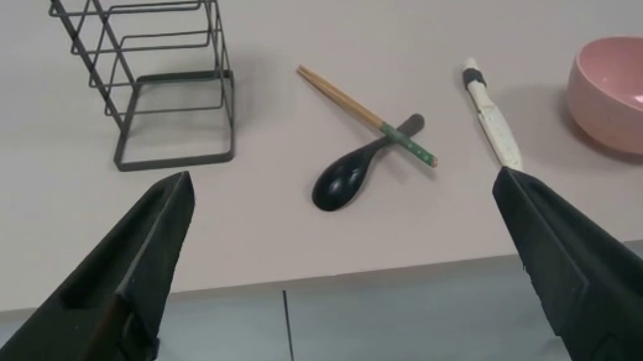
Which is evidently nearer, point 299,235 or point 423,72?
point 299,235

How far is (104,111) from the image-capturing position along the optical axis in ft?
1.441

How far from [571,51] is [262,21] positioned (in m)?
0.450

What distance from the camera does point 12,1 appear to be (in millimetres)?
615

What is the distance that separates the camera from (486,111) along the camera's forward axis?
46.0 centimetres

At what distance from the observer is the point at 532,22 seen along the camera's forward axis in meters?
0.649

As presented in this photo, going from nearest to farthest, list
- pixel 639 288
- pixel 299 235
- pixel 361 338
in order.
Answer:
pixel 639 288 → pixel 299 235 → pixel 361 338

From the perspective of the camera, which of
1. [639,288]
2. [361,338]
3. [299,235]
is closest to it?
[639,288]

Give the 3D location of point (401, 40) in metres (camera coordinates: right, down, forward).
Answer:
(0.112, -0.199, 0.585)

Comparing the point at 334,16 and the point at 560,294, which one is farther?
the point at 334,16

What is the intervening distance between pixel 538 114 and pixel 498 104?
4.6cm

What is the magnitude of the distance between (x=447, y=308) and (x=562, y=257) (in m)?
0.398

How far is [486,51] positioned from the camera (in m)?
0.575

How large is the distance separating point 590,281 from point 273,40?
1.785ft

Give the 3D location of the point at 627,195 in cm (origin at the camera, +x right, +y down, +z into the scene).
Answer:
(29.7, 1.5, 39.2)

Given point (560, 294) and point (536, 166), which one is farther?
point (536, 166)

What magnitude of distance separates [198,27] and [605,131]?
0.521m

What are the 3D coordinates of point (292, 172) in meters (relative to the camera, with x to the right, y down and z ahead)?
(-0.029, -0.007, 0.391)

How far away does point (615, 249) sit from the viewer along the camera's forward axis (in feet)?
0.287

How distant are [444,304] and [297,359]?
0.211m

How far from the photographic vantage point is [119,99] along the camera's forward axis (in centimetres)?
45.7

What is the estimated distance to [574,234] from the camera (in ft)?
0.313

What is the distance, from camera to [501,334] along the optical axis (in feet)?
1.882
